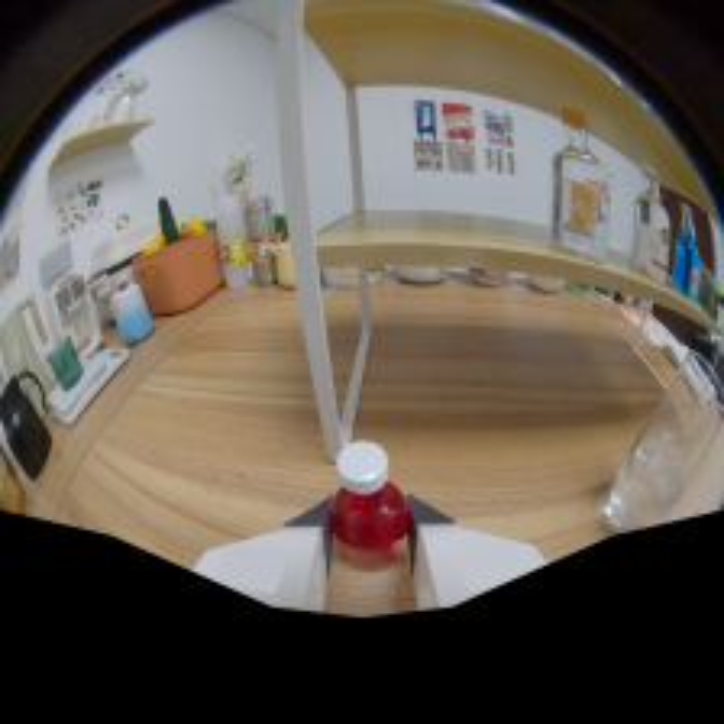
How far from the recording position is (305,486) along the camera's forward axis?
192 millimetres

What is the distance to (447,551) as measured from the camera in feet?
0.236

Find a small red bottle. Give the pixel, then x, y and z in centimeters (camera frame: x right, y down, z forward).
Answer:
(370, 521), at (0.3, 6.3, 10.1)

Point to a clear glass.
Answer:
(651,479)

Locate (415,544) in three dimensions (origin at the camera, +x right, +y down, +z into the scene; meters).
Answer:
(0.022, 0.076, 0.100)

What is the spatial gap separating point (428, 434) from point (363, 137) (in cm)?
192.0

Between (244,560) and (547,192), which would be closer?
(244,560)

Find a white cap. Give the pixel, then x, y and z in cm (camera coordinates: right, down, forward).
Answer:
[363,467], at (0.0, 3.6, 9.3)

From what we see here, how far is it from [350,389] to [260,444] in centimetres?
10.2

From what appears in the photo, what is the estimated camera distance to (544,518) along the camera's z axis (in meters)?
0.146

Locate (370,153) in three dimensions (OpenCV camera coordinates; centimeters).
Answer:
(5.1, -136.5, 145.2)

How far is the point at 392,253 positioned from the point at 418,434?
0.160m

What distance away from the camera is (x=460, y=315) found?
16.09 inches

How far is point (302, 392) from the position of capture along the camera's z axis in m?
0.281

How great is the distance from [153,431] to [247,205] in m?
0.466

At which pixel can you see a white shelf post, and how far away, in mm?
[308,244], 114 mm

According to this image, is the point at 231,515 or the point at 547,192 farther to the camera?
the point at 547,192

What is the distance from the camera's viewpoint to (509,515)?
156 millimetres

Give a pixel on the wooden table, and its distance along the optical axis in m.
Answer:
[470,389], 0.270 m

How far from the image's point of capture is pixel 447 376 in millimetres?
290

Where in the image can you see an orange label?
[583, 198]

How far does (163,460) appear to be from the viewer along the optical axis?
20.4 centimetres
